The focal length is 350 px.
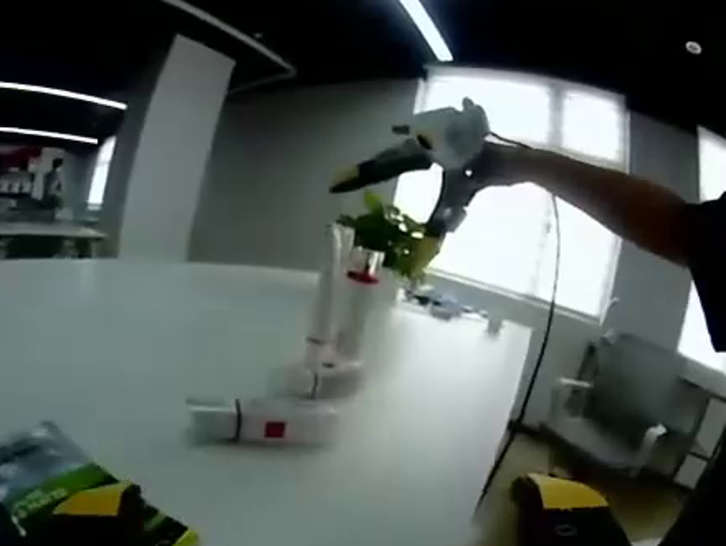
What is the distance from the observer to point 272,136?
3306mm

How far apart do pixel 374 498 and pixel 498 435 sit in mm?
218

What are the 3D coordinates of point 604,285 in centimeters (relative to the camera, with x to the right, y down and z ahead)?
(169.3, 1.4, 203.6)

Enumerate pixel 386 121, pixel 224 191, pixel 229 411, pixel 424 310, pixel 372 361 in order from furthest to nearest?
pixel 224 191, pixel 386 121, pixel 424 310, pixel 372 361, pixel 229 411

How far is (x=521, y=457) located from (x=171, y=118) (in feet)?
12.00

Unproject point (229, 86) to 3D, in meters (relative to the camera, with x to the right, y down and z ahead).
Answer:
(-1.477, -2.258, 3.513)

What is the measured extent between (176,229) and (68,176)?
307.9cm

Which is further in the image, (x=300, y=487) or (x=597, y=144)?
(x=597, y=144)

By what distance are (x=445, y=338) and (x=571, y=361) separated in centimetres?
172.6

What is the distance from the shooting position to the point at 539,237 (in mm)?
2256

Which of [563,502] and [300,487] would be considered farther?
[300,487]

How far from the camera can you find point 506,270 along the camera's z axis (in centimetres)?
234.7

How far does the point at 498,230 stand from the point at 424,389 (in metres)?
2.17

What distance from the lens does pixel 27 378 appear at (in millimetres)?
205

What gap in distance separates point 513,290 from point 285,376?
2236mm

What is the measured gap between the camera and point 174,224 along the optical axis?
2814 millimetres

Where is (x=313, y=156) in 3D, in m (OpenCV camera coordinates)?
(-0.429, -1.079, 3.084)

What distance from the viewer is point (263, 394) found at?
0.34 metres

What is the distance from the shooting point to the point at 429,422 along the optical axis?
0.36 m

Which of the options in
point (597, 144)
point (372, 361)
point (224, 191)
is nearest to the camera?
point (372, 361)

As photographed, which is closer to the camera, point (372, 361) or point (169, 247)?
point (372, 361)

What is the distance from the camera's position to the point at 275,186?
3.23m

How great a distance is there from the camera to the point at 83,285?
1.862ft
